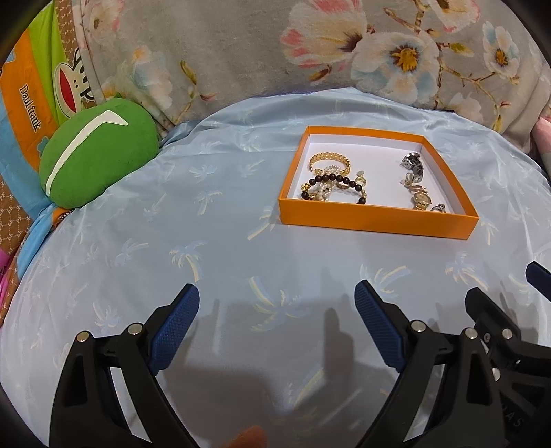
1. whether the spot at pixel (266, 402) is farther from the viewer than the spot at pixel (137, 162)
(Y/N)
N
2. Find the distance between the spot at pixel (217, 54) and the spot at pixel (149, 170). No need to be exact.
The spot at pixel (217, 54) and the spot at pixel (149, 170) are 11 inches apart.
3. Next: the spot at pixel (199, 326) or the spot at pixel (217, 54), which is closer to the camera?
Between the spot at pixel (199, 326) and the spot at pixel (217, 54), the one closer to the camera is the spot at pixel (199, 326).
